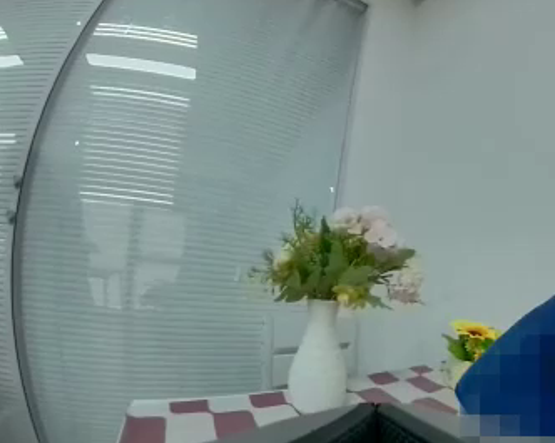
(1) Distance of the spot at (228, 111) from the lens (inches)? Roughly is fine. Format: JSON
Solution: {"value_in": 36}
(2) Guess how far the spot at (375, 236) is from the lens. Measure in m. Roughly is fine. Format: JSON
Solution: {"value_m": 0.32}
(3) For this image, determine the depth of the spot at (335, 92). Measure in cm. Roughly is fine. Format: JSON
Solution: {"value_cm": 103}
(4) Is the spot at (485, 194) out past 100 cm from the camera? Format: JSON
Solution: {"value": false}
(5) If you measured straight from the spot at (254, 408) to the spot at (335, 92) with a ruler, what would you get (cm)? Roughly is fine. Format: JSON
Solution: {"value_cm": 111}
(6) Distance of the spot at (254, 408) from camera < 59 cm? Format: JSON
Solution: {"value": true}
